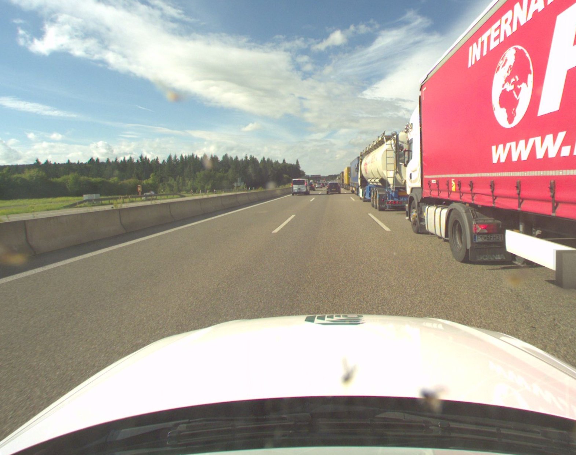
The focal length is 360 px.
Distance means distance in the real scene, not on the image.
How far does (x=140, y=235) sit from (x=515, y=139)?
34.3ft

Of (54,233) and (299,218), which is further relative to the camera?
(299,218)

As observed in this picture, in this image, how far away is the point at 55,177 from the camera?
6840 cm

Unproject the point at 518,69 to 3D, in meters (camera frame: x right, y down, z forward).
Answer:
(2.85, -1.89, 3.86)

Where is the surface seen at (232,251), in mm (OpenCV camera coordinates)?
(-1172, 501, 8313)

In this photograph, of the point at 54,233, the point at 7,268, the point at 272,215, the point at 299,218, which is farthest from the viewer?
the point at 272,215

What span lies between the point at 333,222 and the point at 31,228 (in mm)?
8683

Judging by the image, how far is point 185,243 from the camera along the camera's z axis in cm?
976

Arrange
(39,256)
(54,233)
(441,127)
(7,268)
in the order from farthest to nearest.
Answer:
(54,233) > (39,256) > (7,268) > (441,127)

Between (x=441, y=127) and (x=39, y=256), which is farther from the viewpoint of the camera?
(x=39, y=256)

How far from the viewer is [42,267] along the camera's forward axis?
7.52 meters

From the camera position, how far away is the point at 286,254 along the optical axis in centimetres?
779

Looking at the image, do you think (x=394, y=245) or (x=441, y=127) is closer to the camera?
(x=441, y=127)

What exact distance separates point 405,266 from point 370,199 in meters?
16.2

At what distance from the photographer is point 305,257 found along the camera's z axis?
24.4ft

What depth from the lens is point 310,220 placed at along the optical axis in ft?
47.1

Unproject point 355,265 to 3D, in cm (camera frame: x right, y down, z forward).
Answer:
(129, 68, 667)

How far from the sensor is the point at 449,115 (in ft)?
20.7

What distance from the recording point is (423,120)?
8056 mm

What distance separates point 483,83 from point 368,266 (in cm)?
356

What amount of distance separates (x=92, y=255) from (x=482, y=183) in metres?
8.03

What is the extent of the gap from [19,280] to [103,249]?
8.57 feet

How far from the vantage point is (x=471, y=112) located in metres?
5.25
